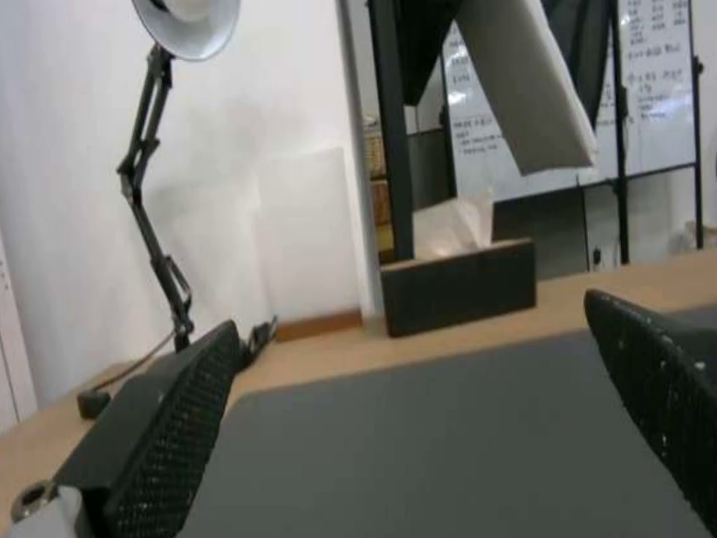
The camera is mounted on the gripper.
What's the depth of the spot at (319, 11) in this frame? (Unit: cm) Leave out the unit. 73.9
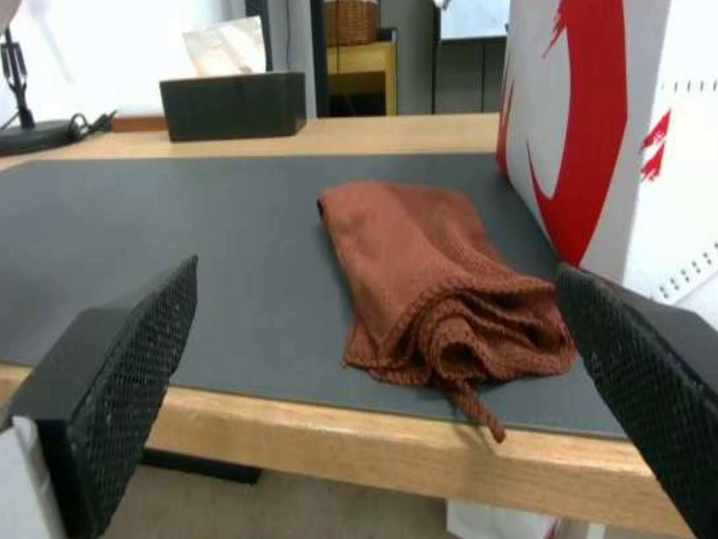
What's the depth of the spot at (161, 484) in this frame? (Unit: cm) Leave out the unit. 116.9
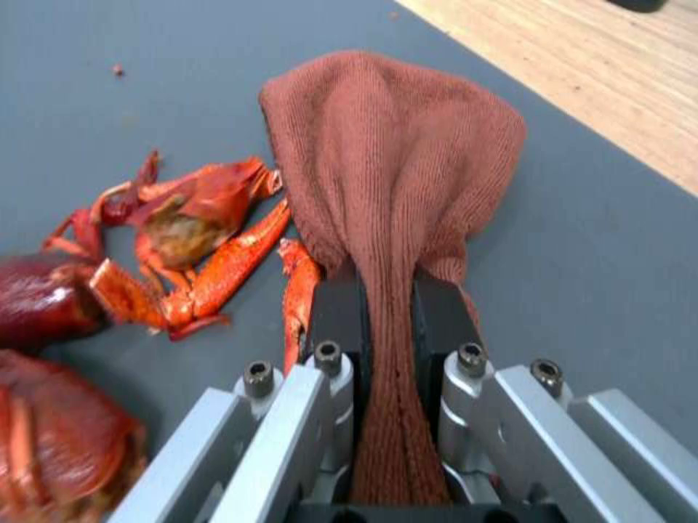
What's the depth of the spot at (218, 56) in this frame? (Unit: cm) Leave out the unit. 20.9
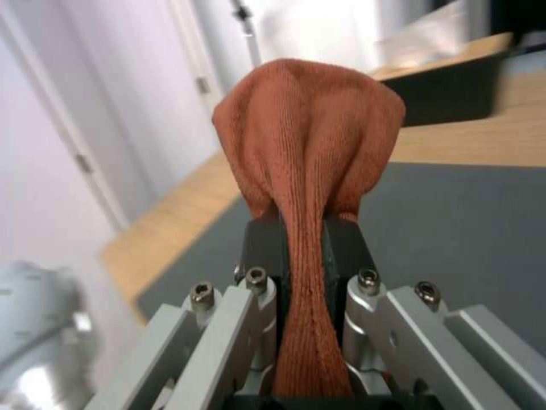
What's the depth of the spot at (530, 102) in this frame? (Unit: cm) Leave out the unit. 45.4
